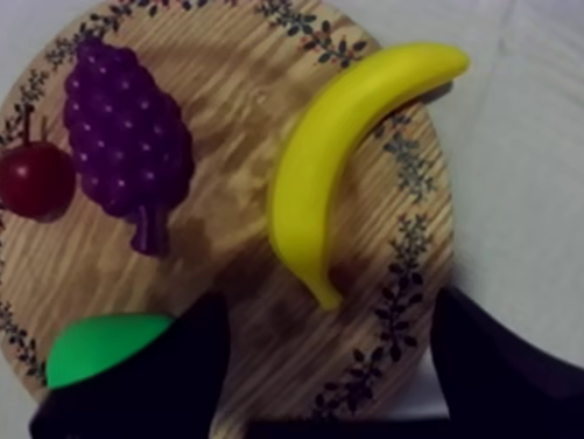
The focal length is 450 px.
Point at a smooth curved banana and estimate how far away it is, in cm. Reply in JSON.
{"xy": [329, 164], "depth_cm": 22.6}
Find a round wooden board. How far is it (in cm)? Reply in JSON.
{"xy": [224, 251], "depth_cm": 26.2}
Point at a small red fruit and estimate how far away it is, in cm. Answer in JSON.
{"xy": [32, 181], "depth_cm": 23.2}
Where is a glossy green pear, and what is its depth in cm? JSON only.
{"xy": [103, 348], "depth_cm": 21.2}
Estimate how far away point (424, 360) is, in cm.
24.9
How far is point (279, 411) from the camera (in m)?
0.252
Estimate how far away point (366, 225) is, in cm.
25.0
